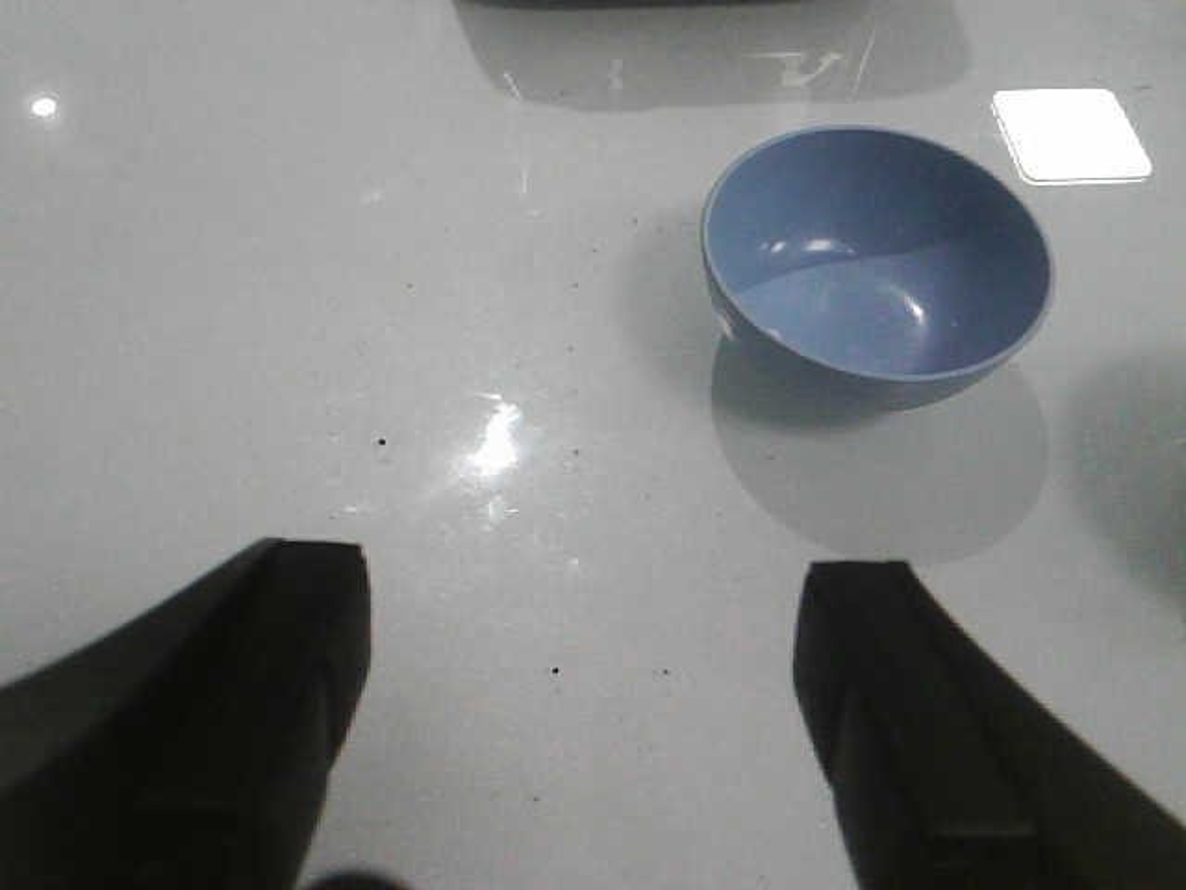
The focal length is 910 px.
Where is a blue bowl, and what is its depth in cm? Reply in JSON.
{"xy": [879, 269], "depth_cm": 41.6}
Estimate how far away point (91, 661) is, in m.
0.081
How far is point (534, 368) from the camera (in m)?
0.388
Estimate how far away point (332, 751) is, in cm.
9.8
